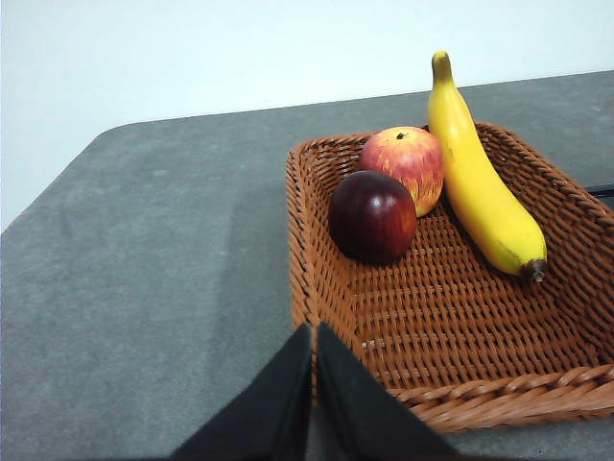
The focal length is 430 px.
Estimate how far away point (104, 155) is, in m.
0.595
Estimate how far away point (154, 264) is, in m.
0.365
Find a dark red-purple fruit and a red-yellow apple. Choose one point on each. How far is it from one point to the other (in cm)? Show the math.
Dark red-purple fruit: at (373, 216), depth ≈ 29.5 cm
Red-yellow apple: at (405, 163), depth ≈ 33.2 cm
Offset across the image ≈ 5.1 cm
Depth offset = 33.2 − 29.5 = 3.7 cm
Total distance = √(offset across the image² + depth offset²) = √(5.1² + 3.7²) = 6.3 cm
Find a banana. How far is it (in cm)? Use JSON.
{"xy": [480, 183], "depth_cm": 33.1}
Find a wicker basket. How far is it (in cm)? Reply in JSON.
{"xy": [403, 318], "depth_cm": 27.9}
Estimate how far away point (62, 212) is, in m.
0.457
